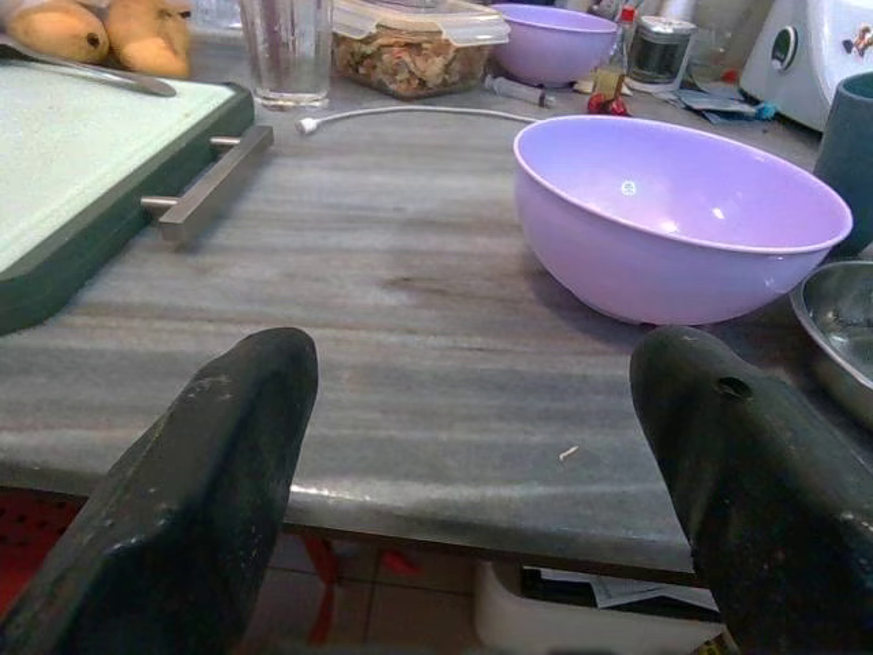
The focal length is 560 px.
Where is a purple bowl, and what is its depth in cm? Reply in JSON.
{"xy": [678, 210], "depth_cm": 27.5}
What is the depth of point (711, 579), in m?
0.076
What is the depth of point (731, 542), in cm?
7.0
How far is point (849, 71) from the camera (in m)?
0.465
